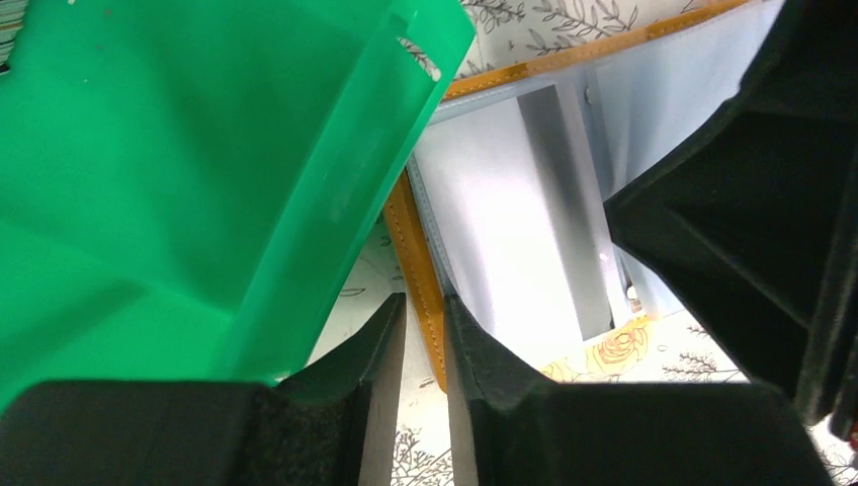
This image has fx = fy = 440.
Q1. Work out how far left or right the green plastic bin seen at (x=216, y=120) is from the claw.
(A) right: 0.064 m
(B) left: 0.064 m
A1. B

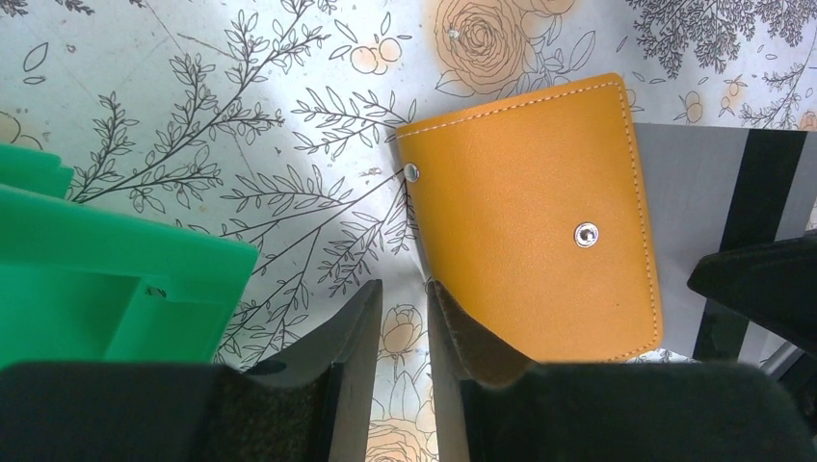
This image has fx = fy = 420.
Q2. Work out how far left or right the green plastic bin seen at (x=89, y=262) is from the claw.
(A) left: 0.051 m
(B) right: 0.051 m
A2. A

